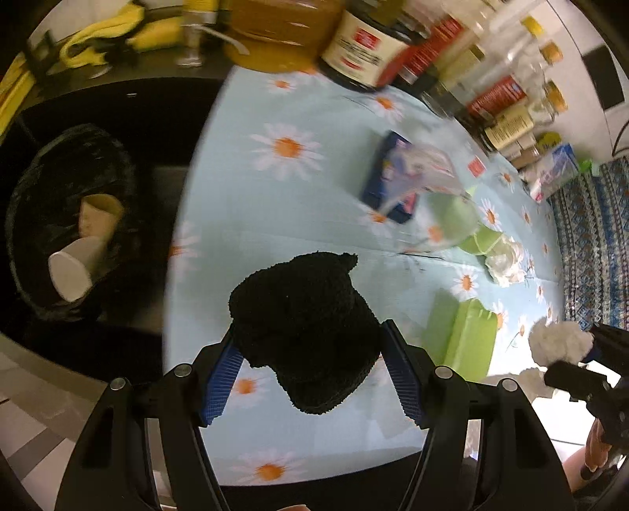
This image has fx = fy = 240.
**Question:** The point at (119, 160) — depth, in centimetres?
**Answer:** 19.0

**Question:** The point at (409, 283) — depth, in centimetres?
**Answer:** 22.0

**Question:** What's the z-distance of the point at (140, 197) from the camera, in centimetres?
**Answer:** 19.7

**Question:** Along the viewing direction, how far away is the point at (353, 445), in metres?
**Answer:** 0.177

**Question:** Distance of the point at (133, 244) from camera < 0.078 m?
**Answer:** Nope.

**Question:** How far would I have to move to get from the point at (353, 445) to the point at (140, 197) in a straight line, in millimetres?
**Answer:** 323

